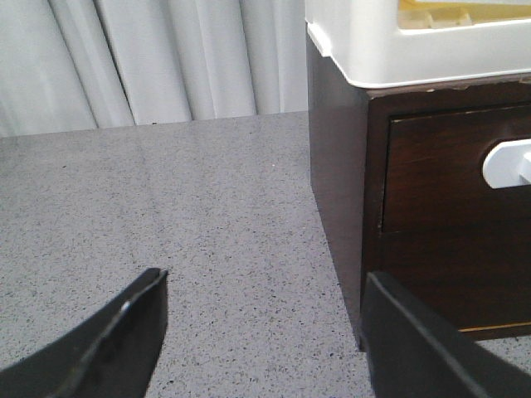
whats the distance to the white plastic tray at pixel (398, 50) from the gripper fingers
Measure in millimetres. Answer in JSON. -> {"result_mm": 154}
